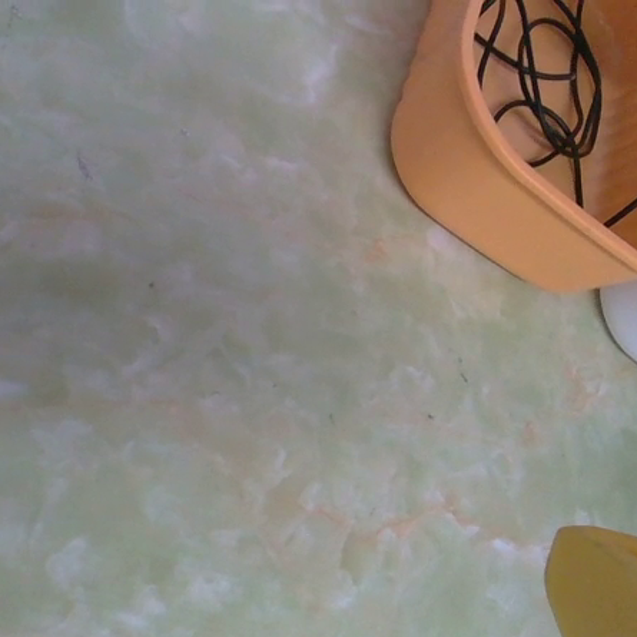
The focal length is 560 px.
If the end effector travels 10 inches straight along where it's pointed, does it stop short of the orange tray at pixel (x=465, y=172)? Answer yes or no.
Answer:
No
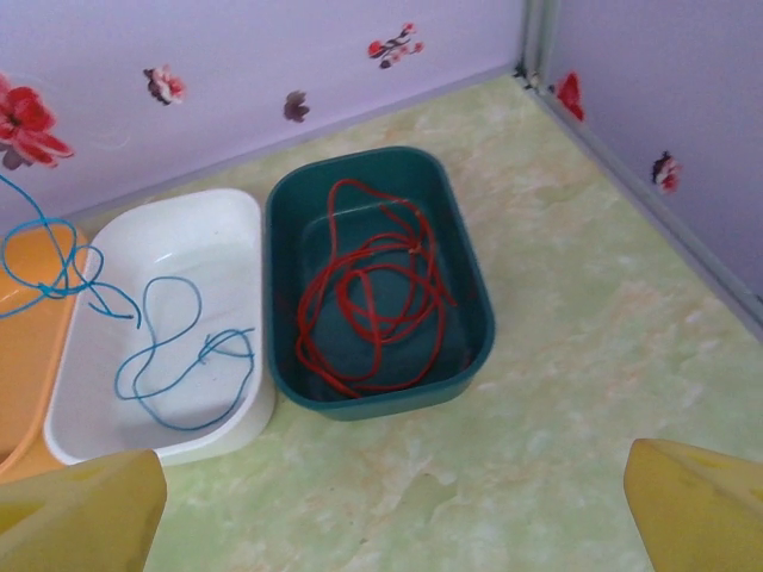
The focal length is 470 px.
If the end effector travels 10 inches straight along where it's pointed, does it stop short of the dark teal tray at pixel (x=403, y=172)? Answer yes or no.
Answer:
Yes
